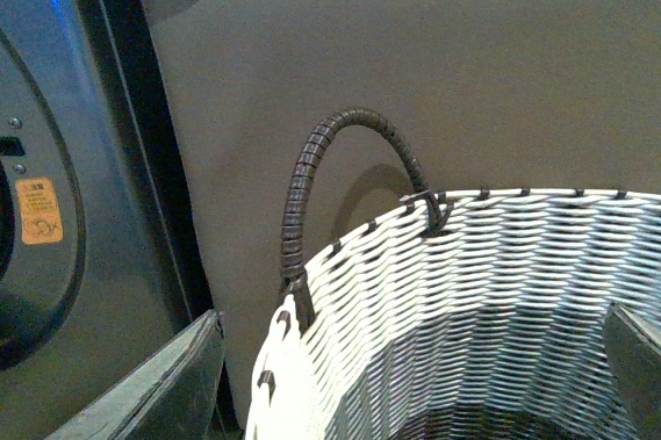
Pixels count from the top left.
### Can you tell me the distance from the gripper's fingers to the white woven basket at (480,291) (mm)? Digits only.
313

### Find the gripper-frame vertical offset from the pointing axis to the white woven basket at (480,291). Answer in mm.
down: 186

